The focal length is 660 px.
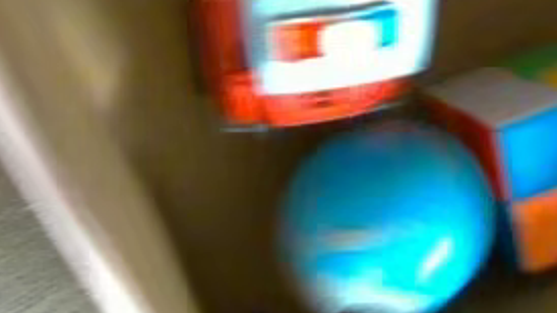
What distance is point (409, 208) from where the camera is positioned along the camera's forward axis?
19.1 cm

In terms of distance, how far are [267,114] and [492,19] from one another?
100mm

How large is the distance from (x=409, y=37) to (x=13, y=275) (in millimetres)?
165

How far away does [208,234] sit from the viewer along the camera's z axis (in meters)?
0.24

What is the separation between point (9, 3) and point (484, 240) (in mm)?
150

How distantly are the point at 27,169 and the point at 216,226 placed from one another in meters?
0.12

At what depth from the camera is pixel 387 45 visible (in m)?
0.16

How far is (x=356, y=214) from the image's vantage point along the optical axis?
7.55 inches

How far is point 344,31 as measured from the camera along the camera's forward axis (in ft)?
0.51

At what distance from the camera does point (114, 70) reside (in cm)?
21.9

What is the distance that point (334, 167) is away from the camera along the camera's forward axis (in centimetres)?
20.0

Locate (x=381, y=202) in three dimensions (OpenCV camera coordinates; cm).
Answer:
(2.8, 1.3, 19.1)

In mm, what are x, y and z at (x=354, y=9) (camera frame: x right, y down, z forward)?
(17, -33, 154)

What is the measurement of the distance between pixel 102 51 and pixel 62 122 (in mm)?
67

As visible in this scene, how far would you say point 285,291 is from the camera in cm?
25.8

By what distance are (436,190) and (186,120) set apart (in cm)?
8.7

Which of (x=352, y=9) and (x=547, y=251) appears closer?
(x=352, y=9)

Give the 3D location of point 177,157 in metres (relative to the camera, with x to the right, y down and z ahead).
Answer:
(-0.036, 0.000, 0.233)

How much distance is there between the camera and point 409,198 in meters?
0.19
